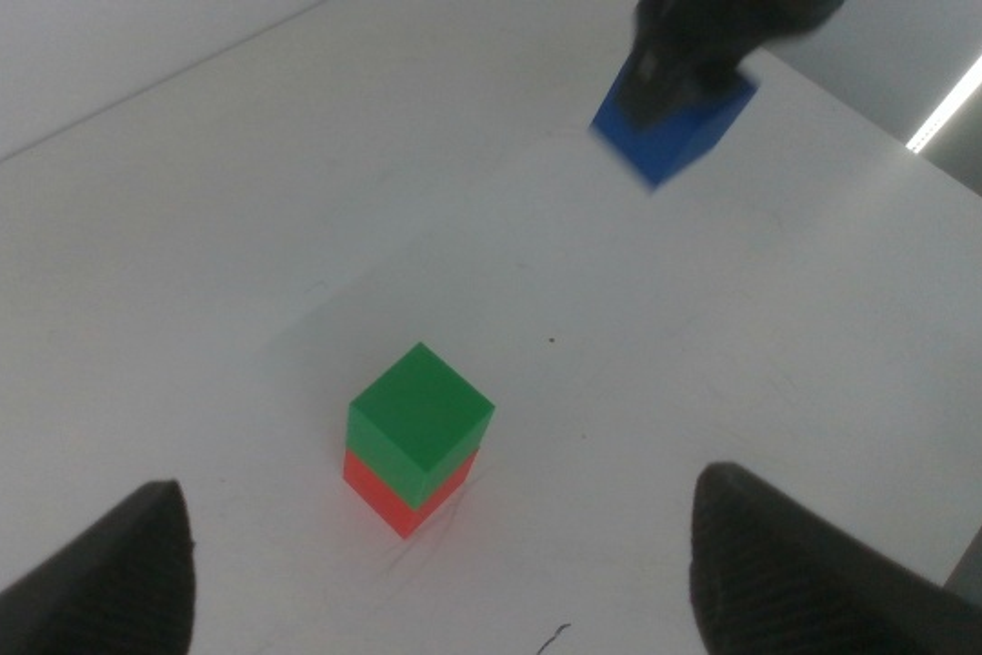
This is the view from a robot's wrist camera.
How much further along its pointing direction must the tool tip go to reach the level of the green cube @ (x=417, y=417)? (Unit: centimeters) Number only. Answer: 23
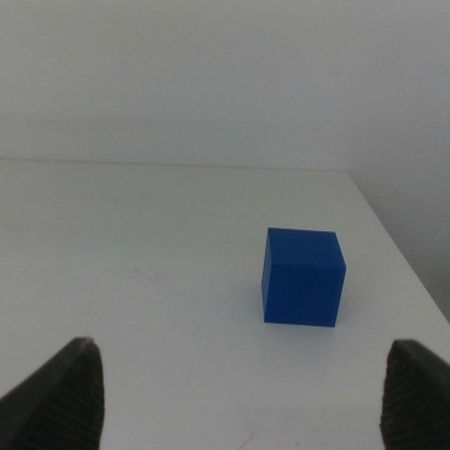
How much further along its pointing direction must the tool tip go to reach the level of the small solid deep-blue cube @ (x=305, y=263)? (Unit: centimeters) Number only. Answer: 24
